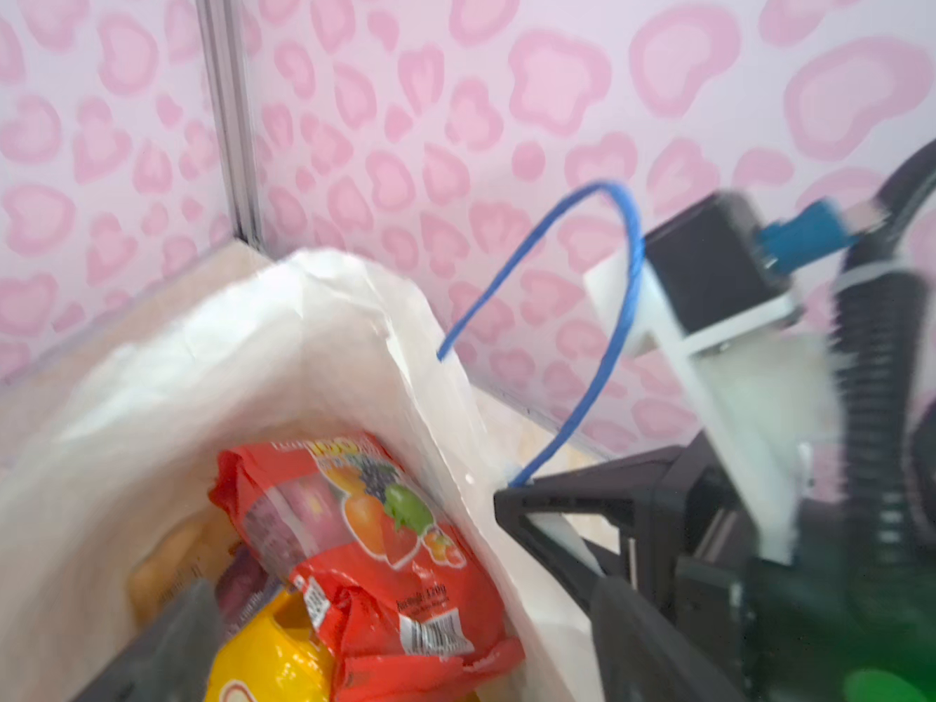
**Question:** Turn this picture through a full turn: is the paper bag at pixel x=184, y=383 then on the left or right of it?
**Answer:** left

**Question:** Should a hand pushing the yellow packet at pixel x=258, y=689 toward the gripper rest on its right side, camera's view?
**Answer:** no

